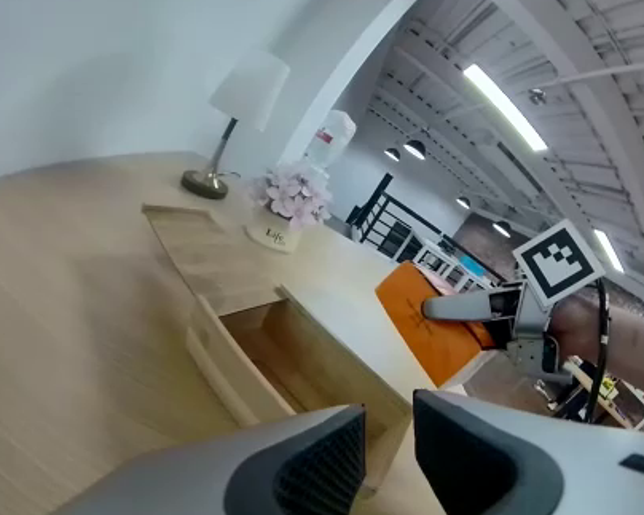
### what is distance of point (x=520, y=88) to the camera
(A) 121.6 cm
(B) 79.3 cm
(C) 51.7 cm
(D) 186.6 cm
(D) 186.6 cm

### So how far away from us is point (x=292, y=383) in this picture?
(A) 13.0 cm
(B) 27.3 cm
(B) 27.3 cm

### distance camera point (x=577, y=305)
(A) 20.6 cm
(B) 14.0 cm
(B) 14.0 cm

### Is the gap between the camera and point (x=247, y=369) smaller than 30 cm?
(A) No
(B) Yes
(B) Yes

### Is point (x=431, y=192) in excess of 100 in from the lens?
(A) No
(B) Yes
(B) Yes

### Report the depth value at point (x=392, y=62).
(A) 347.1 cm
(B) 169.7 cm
(A) 347.1 cm

